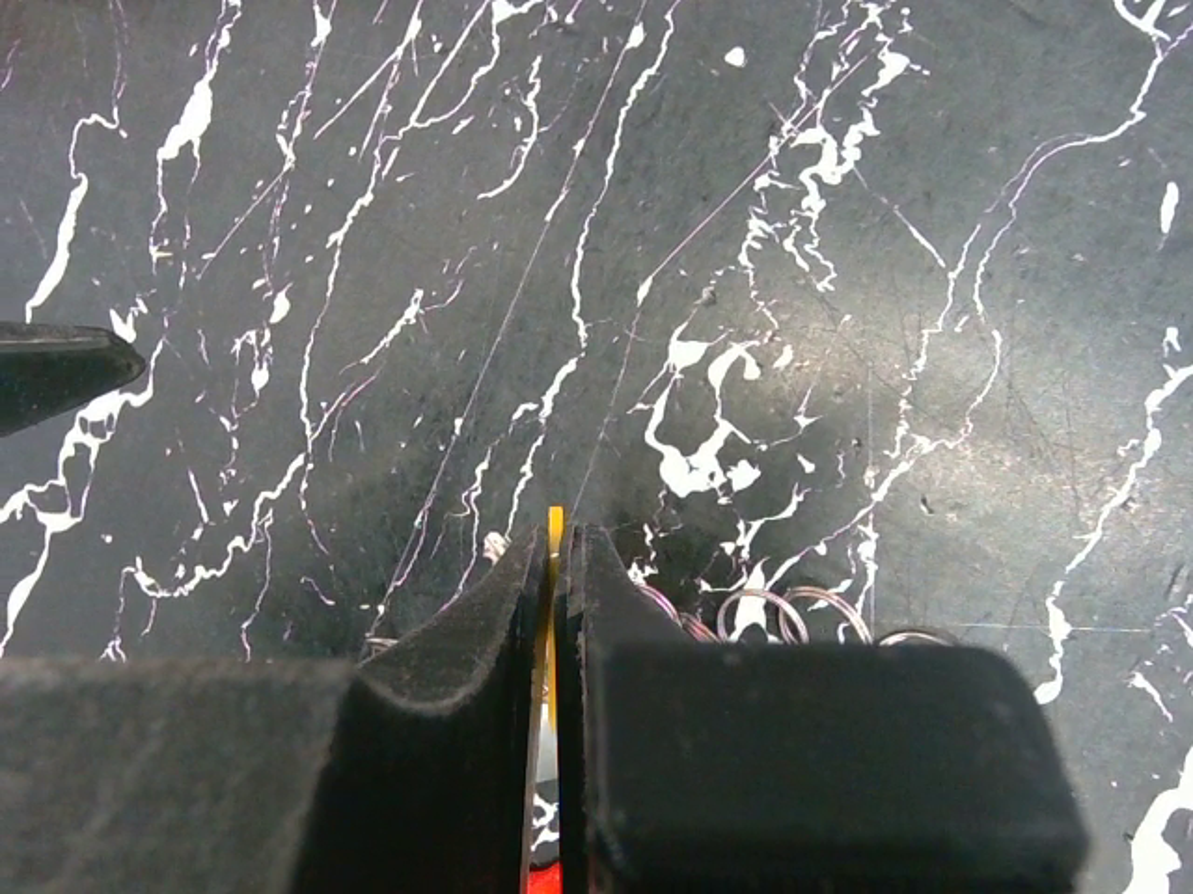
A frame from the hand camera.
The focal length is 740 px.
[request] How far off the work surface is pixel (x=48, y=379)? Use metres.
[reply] Measured up from the work surface, pixel (x=48, y=379) is at 0.072 m.
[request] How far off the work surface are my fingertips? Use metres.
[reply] The tool tip's height over the work surface is 0.045 m.
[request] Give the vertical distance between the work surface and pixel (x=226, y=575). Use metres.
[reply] Measured up from the work surface, pixel (x=226, y=575) is at 0.000 m.
